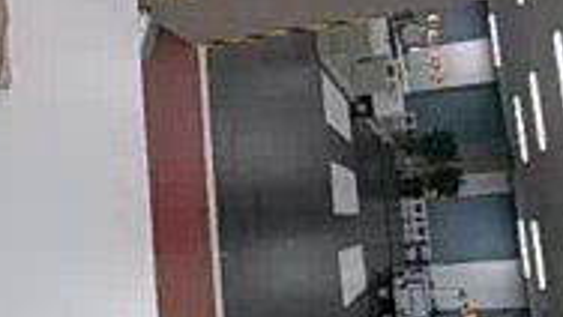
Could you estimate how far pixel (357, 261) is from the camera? I'd estimate 7706 millimeters.
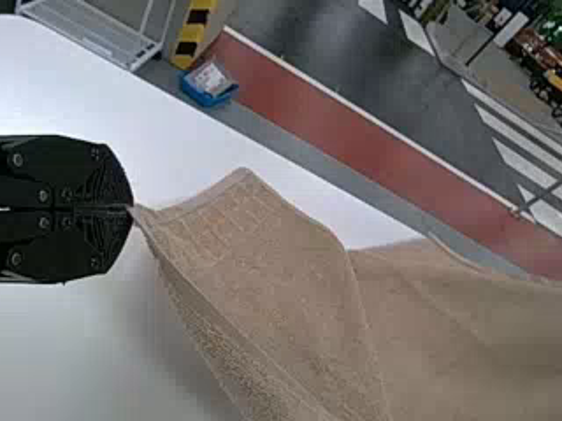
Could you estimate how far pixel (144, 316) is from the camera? I'd estimate 308 millimeters.
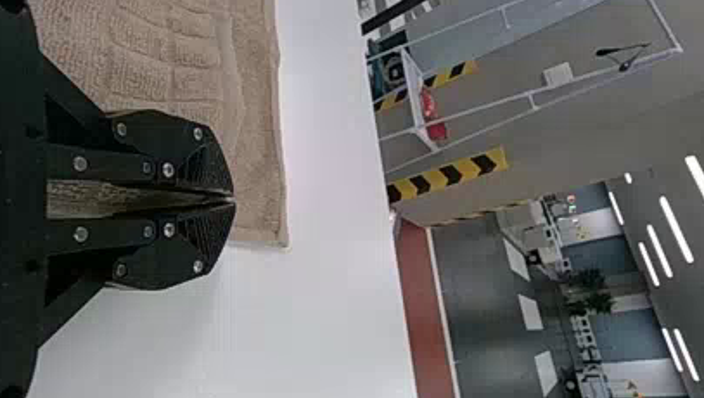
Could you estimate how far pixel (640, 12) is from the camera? I'd estimate 1799 millimeters.
